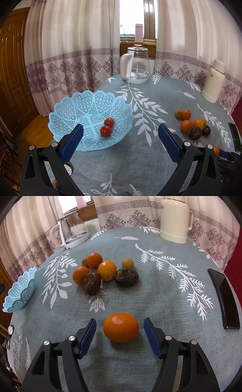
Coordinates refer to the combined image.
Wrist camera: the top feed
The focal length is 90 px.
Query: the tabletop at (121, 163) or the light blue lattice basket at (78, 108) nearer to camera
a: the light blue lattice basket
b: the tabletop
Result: b
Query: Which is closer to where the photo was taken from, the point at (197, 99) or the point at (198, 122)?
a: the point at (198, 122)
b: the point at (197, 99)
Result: a
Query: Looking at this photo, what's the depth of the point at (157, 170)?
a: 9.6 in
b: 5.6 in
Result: b
